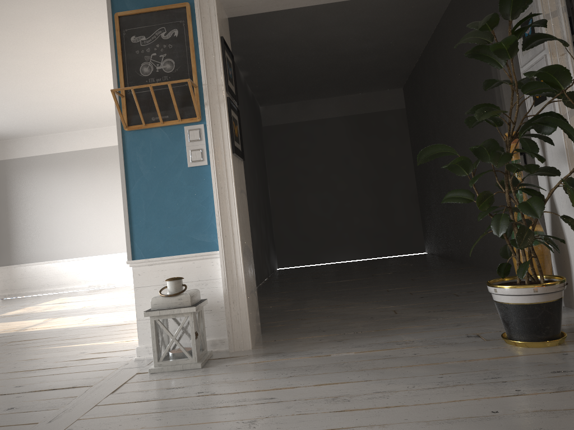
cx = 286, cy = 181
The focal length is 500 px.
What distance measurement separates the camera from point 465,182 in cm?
580

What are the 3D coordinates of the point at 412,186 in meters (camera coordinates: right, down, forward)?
(2.24, 0.09, 8.88)

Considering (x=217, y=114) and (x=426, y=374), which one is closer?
(x=426, y=374)

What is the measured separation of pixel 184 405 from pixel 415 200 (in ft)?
24.1

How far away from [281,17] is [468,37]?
10.2 feet

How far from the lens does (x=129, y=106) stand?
313cm

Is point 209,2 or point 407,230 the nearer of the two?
point 209,2

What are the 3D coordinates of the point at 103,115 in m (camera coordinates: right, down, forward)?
(-3.18, -1.14, 8.61)

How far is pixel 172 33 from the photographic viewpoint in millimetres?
3149

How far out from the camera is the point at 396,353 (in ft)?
8.15

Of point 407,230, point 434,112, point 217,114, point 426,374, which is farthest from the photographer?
point 407,230

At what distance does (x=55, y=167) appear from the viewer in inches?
372

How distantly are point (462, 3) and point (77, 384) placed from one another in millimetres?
4839

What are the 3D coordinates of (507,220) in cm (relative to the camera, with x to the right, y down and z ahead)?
(105, 19, 236)

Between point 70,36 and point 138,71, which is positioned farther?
point 70,36

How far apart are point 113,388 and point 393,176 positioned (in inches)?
281

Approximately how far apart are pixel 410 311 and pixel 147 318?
1.80 metres

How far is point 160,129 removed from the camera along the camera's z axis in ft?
10.2

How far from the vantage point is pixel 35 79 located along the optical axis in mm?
6510

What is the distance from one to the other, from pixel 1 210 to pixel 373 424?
9.68 m

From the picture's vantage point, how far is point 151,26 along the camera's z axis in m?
3.17

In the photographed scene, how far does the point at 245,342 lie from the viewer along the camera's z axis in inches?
115

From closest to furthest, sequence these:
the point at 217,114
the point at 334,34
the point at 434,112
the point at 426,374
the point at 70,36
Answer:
the point at 426,374 → the point at 217,114 → the point at 70,36 → the point at 334,34 → the point at 434,112
